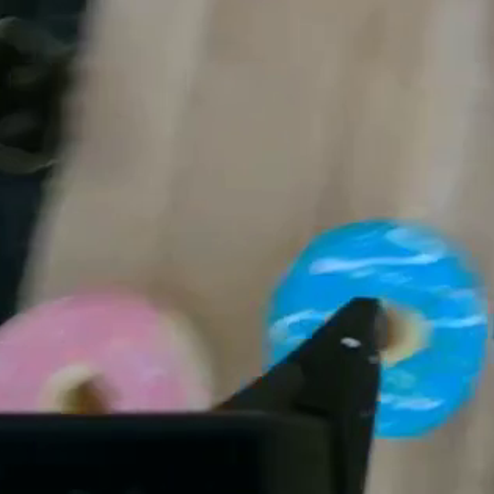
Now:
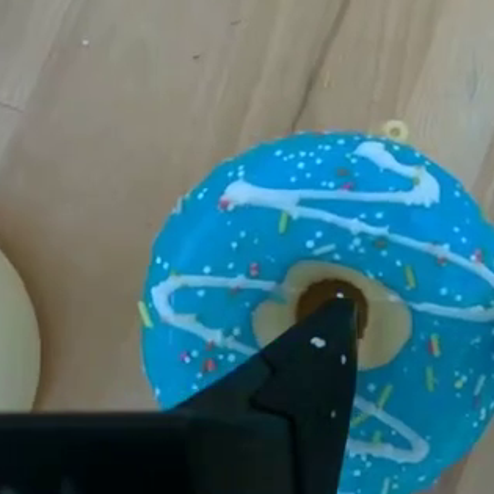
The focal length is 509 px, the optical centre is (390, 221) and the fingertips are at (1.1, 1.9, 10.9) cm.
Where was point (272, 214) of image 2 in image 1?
[340, 277]
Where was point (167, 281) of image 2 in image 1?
[284, 318]
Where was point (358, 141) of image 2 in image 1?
[385, 230]
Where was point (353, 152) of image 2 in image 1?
[384, 237]
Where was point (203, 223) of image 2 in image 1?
[301, 285]
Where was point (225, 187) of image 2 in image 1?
[310, 263]
